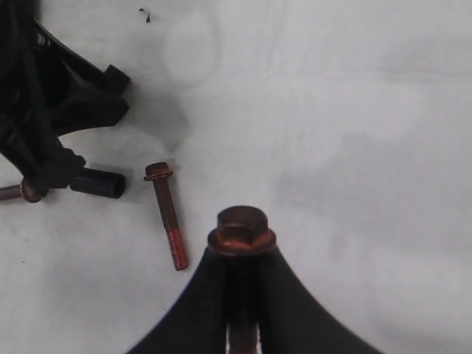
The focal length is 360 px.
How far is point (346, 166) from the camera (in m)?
0.25
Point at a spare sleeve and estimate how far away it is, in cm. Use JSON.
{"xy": [98, 184], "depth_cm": 25.6}
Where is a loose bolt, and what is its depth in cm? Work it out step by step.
Location: (167, 214)
Edges: (154, 164), (188, 263)
Span in the image = √((188 − 154)² + (263 − 164)²) = 105 px
Physical span ≈ 7.3 cm
Distance = focal length × physical span ÷ span in the image = 360 × 7.3 ÷ 105 = 25.0 cm
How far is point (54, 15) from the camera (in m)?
0.30
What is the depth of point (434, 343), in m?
0.23
